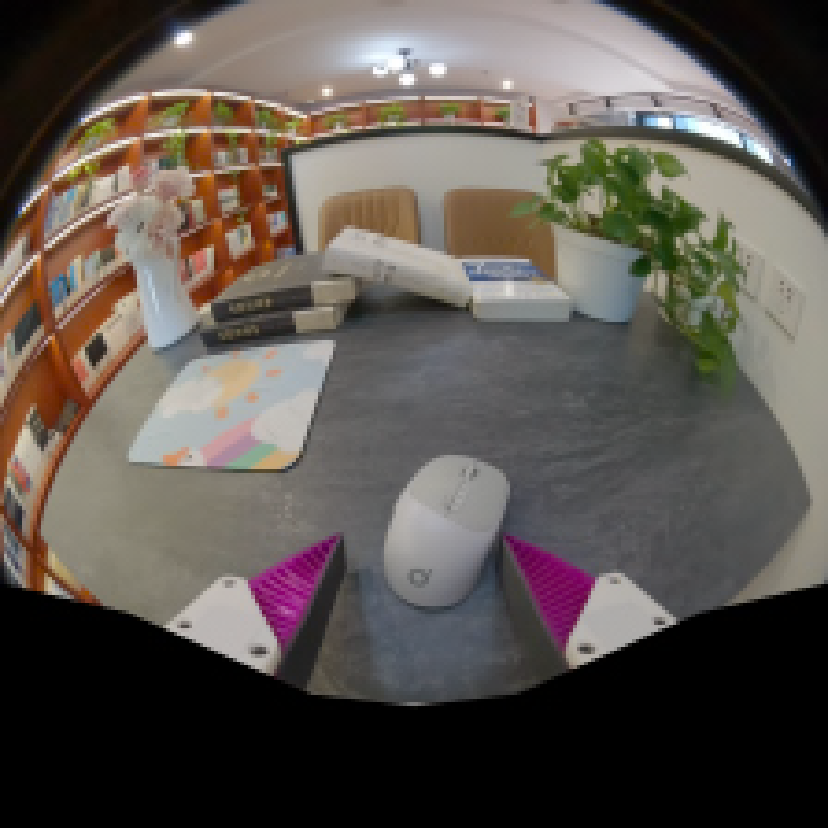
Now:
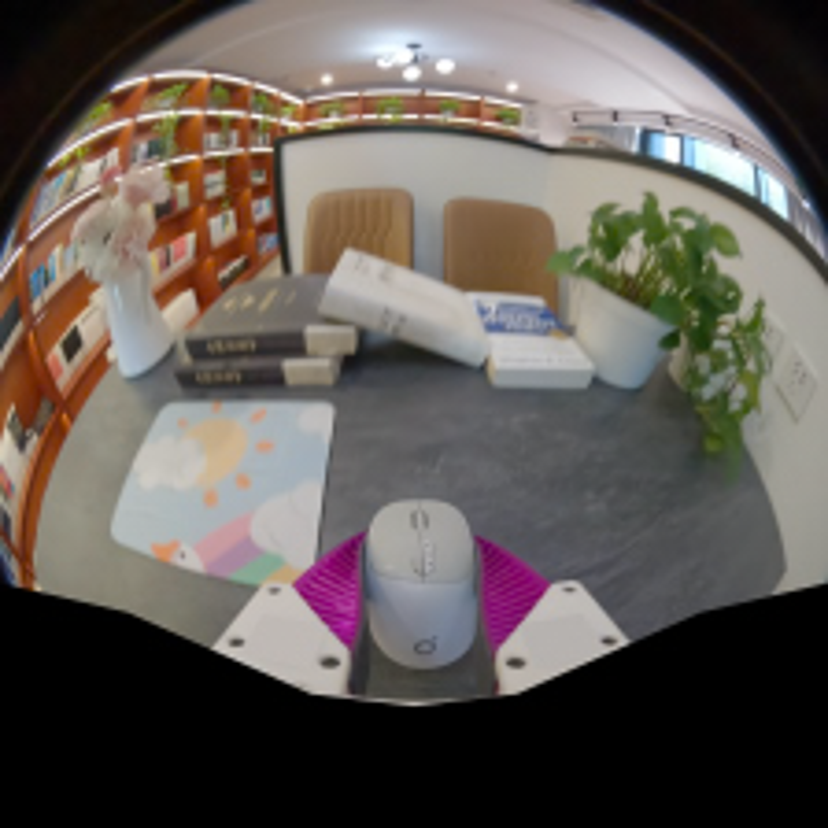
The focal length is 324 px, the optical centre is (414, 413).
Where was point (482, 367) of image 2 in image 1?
[467, 307]
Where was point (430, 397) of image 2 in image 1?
[419, 330]
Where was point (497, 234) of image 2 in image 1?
[495, 219]
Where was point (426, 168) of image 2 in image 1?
[427, 166]
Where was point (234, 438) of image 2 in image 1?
[249, 370]
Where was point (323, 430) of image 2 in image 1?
[324, 356]
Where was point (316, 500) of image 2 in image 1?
[311, 402]
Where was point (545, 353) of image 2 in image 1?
[524, 291]
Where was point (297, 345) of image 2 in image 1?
[306, 299]
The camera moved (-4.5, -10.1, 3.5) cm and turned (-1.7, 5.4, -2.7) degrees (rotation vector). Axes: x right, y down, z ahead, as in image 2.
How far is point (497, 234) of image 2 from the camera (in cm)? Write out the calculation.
Same point in image 1: (495, 219)
Lens distortion: too large to triangulate
Depth by eye ≈ 88.7 cm
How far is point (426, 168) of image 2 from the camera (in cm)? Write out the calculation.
Same point in image 1: (427, 166)
Lens distortion: too large to triangulate
Depth by eye ≈ 100.5 cm
